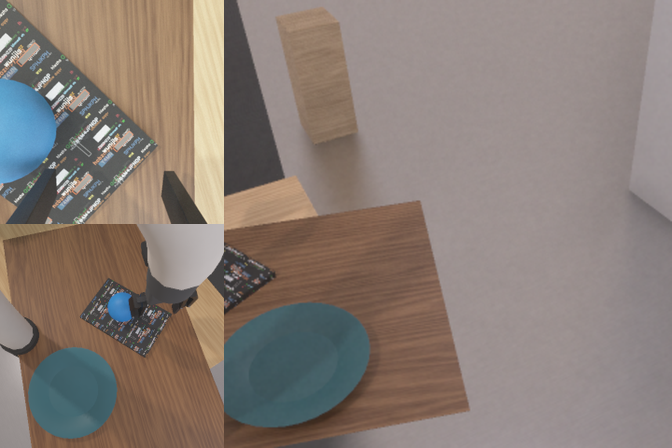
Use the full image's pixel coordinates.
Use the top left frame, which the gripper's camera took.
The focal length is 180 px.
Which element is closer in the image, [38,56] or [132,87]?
[38,56]

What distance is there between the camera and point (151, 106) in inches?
6.96

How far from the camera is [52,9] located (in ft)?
0.516

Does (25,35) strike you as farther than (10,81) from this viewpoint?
Yes

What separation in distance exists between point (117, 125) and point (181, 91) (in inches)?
2.83

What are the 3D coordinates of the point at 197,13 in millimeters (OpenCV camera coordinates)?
(80, -93, 171)

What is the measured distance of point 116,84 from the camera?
0.171 metres

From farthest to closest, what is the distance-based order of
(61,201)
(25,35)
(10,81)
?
(61,201), (25,35), (10,81)

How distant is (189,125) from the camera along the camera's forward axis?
183 mm

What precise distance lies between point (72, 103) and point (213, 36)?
148mm

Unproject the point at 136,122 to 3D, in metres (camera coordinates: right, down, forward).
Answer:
(0.024, 0.010, 0.177)

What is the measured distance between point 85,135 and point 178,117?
93mm

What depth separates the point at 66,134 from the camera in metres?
0.161

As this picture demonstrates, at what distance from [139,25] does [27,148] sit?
137 mm

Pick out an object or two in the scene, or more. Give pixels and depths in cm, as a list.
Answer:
- book [77,107]: 15.9 cm
- ball [6,130]: 9.5 cm

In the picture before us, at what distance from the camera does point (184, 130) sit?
0.183 metres

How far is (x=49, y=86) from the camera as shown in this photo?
6.08 inches

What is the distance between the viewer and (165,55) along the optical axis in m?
0.172
